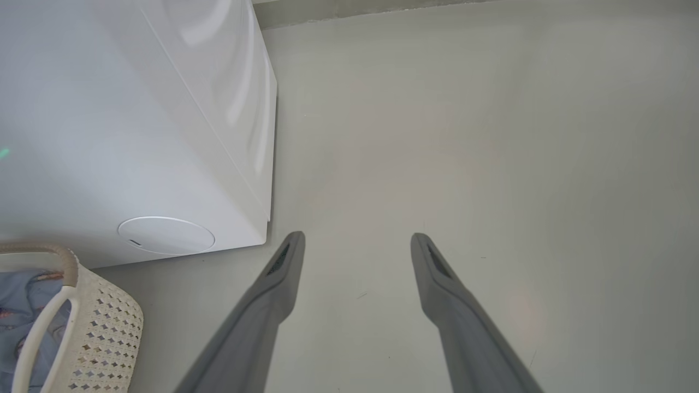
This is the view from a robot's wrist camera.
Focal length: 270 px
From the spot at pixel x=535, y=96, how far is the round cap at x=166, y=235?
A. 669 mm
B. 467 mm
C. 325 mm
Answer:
A. 669 mm
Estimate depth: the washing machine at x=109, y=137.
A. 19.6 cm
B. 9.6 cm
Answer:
A. 19.6 cm
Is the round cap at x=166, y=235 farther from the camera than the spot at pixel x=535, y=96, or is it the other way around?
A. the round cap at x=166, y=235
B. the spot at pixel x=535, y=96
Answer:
B. the spot at pixel x=535, y=96
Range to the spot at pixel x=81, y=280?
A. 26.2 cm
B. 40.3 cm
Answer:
A. 26.2 cm
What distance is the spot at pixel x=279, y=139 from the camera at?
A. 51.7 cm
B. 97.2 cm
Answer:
A. 51.7 cm
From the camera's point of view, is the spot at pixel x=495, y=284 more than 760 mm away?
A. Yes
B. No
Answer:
B. No
